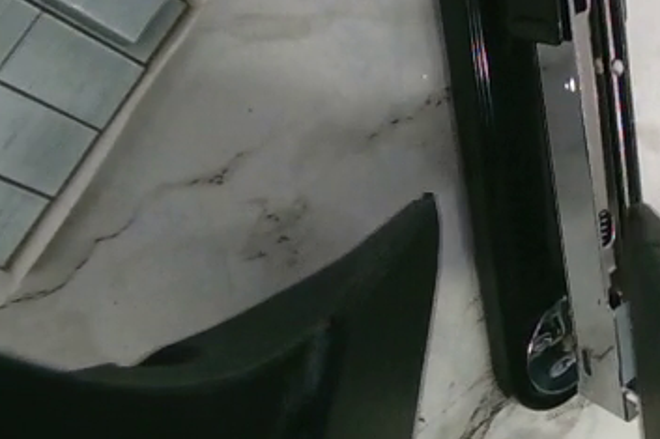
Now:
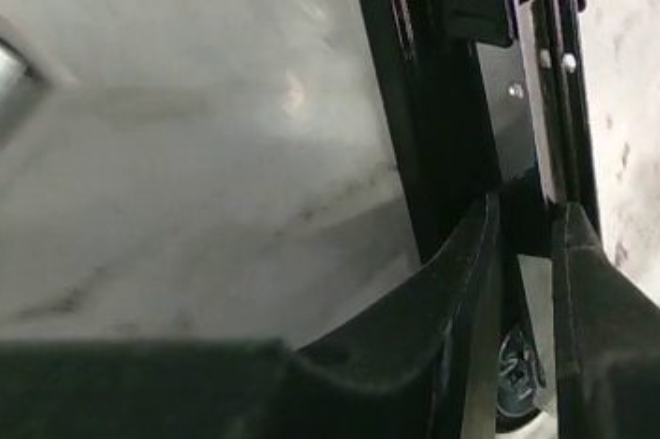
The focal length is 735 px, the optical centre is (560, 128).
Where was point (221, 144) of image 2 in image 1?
[322, 60]
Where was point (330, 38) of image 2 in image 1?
out of view
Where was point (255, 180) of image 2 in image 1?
[351, 90]
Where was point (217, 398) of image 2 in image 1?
on the gripper
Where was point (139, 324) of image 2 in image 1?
[269, 199]
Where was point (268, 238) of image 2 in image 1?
[364, 138]
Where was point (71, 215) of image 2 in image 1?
[217, 110]
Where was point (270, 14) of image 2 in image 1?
out of view
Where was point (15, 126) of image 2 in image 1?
[173, 34]
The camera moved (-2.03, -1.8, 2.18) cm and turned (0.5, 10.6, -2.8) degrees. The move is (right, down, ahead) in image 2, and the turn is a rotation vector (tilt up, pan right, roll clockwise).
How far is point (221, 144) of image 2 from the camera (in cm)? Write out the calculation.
Same point in image 1: (322, 60)
Lens distortion: small
Without the rotation = (322, 60) rotated by (-0.5, -10.6, 2.8) degrees = (164, 45)
Disparity in y = 45 - 144 = -99 px
Pixels from centre = 45 - 128 = -83 px
Depth = (focal length * move down - pixels from centre * move ahead) / disparity = (735 * (-1.8) - (-83) * 2.18) / (-99) = (-1323 - (-180.94)) / (-99) = -1142.06 / (-99) = 11.5 cm
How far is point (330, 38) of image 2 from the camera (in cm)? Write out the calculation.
Same point in image 1: out of view, so can't triangulate
Depth ~ 12.7 cm
